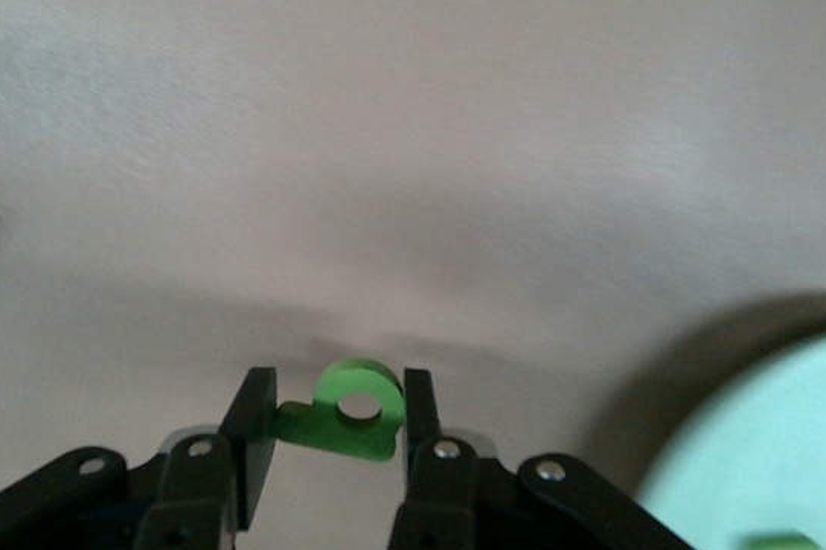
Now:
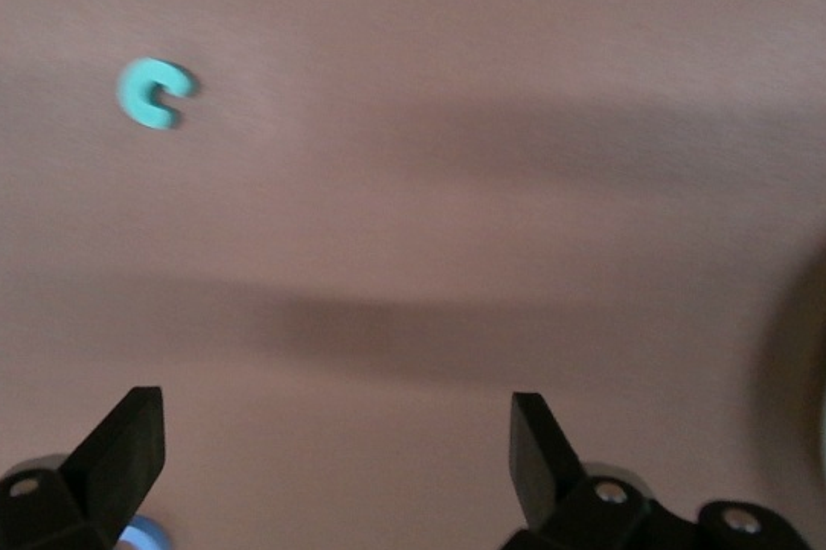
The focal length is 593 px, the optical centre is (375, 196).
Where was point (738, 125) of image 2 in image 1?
[571, 214]
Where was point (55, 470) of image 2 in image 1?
on the gripper
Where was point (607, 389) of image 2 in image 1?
[390, 489]
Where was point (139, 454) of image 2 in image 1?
on the gripper
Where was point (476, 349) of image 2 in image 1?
hidden
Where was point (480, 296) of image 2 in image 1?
[260, 358]
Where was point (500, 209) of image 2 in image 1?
[298, 261]
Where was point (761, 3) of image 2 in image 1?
[610, 88]
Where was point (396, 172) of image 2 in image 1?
[185, 198]
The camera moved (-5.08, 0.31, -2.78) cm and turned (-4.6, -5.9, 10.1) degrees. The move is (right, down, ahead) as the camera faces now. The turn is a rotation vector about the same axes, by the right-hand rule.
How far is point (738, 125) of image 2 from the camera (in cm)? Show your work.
Match in image 1: (571, 214)
Lens distortion: small
Without the rotation = (571, 214) rotated by (4.6, 5.9, -10.1) degrees = (638, 125)
Disparity in x = 638 - 738 = -100 px
Pixels from centre = 638 - 375 = 263 px
Depth = (focal length × move right - pixels from centre × move ahead) / disparity = (593 × (-5.08) - 263 × (-2.78)) / (-100) = (-3012.44 - (-731.14)) / (-100) = -2281.3 / (-100) = 22.8 cm
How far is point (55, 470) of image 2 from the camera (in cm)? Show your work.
Match in image 1: it moves with the camera, so can't triangulate
Estimated depth ≈ 11.3 cm
